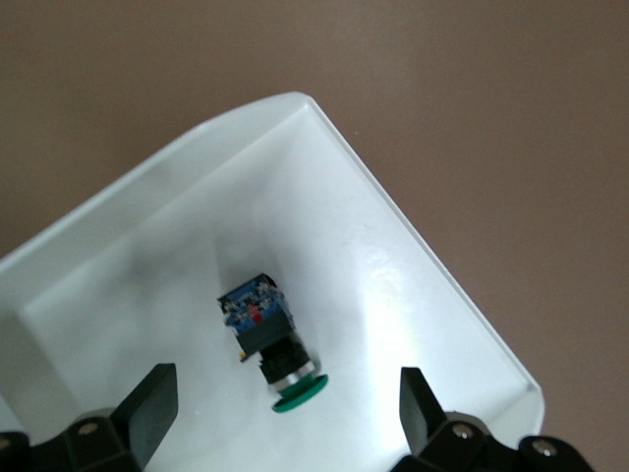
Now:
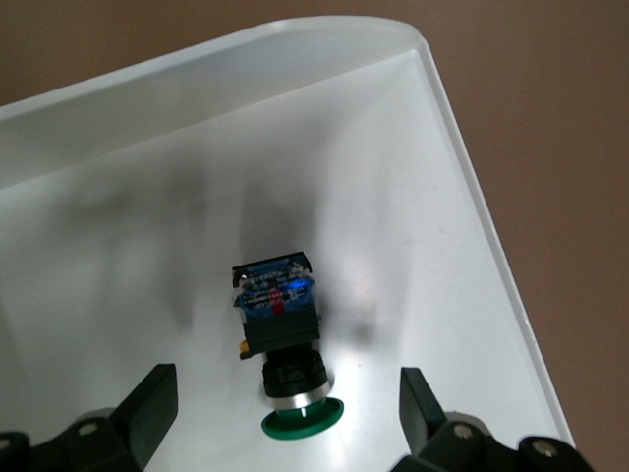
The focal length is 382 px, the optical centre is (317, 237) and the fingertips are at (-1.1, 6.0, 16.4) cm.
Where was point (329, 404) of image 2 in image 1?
[317, 378]
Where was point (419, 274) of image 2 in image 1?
[360, 264]
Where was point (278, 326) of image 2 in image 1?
[261, 331]
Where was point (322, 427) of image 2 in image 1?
[312, 393]
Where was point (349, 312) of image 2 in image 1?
[316, 307]
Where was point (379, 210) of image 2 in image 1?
[316, 226]
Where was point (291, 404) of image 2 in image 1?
[286, 384]
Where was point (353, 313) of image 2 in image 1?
[319, 307]
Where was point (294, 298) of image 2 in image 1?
[266, 308]
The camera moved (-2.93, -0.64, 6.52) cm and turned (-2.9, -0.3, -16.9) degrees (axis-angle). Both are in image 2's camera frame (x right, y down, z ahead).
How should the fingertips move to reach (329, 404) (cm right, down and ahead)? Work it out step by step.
In image 1: (317, 378)
Lens distortion: small
Without the rotation = (317, 378) rotated by (2.9, 0.3, 16.9) degrees = (281, 351)
Parallax in y = 351 − 404 = -53 px
Pixels from centre = 351 − 237 = 114 px
Depth = (focal length × move down − pixels from centre × move ahead) / parallax = (382 × (-0.64) − 114 × 6.52) / (-53) = (-244.48 − 743.28) / (-53) = -987.76 / (-53) = 18.6 cm
Right of the camera = (x − centre x) × depth / focal length = (329 − 317) × 18.6 / 382 = 0.6 cm
Down from the camera = (y − centre y) × depth / focal length = (404 − 237) × 18.6 / 382 = 8.1 cm
From the fingertips = (right, down, depth) − fingertips = (0.6, 8.1, 18.6) − (-1.1, 6.0, 16.4) = (1.7, 2.1, 2.2) cm
Between the fingers? no
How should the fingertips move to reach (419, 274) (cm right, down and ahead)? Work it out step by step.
In image 1: (360, 264)
Lens distortion: small
Without the rotation = (360, 264) rotated by (2.9, 0.3, 16.9) degrees = (355, 256)
Parallax in x = 355 − 419 = -64 px
Pixels from centre = 355 − 317 = 38 px
Depth = (focal length × move right − pixels from centre × move ahead) / parallax = (382 × (-2.93) − 38 × 6.52) / (-64) = (-1119.26 − 247.76) / (-64) = -1367.02 / (-64) = 21.4 cm
Right of the camera = (x − centre x) × depth / focal length = (419 − 317) × 21.4 / 382 = 5.7 cm
Down from the camera = (y − centre y) × depth / focal length = (274 − 237) × 21.4 / 382 = 2.1 cm
From the fingertips = (right, down, depth) − fingertips = (5.7, 2.1, 21.4) − (-1.1, 6.0, 16.4) = (6.8, -3.9, 5.0) cm
Between the fingers? no
